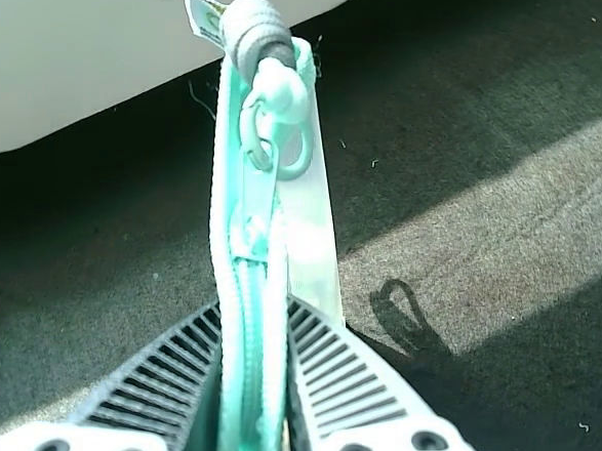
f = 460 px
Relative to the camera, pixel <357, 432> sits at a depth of 7.7 centimetres.
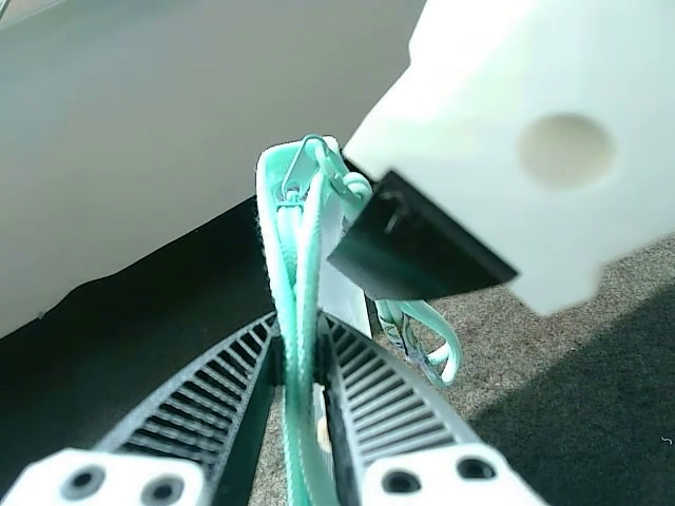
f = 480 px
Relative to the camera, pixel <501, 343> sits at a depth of 33.2 centimetres.
